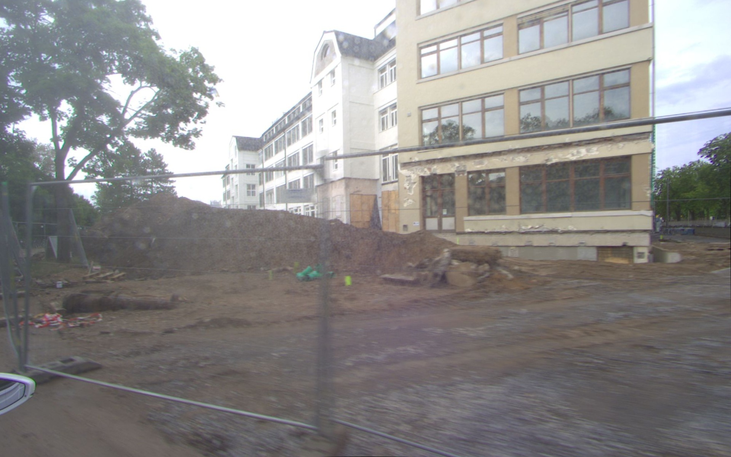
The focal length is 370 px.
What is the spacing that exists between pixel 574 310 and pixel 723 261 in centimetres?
1144

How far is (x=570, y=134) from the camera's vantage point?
6.00 feet

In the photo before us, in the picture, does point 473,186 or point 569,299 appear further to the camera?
point 473,186

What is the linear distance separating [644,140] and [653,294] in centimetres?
1284

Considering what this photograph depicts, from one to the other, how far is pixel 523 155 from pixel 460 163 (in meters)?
3.57

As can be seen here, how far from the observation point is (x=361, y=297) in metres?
8.11

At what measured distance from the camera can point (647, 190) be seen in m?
17.7

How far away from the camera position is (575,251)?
63.7 feet

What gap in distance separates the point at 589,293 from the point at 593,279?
88.2 inches

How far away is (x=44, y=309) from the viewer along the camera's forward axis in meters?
7.35

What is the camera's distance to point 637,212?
1787cm

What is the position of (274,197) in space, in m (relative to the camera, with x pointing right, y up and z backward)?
(-16.11, 6.43, -66.08)

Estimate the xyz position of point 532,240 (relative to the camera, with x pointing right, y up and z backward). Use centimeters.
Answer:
(907, -24, -2041)

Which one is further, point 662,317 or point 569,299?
point 569,299

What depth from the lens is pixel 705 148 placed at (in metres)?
44.6

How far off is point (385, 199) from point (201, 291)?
27.3 metres

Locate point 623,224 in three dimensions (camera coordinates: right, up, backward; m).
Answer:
(12.51, 0.51, -18.16)

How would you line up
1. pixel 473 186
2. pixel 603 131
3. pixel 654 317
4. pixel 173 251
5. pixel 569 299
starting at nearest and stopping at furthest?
pixel 603 131 < pixel 654 317 < pixel 569 299 < pixel 173 251 < pixel 473 186

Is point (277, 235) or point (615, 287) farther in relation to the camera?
point (277, 235)

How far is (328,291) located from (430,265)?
2.60m

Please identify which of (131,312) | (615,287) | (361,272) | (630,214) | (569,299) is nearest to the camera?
(131,312)

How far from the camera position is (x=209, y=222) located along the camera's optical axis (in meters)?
15.2

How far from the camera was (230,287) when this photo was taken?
9.77 metres
